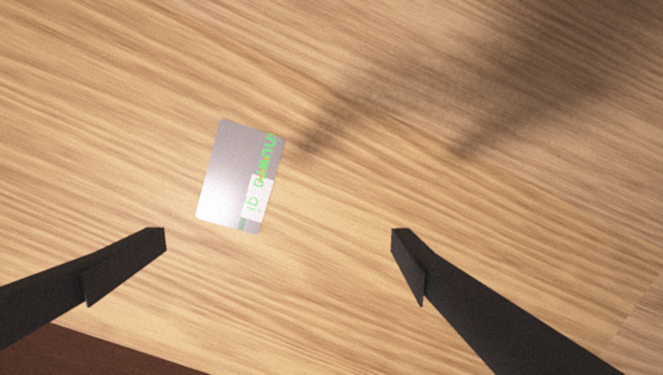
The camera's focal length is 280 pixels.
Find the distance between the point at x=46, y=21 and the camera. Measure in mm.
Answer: 203
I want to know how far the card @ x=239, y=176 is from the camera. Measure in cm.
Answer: 22.7
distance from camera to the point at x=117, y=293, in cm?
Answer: 24.5
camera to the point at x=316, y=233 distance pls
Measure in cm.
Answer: 23.8
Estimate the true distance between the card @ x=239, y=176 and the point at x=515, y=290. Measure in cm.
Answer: 26.6
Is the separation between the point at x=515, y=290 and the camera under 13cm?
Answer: no
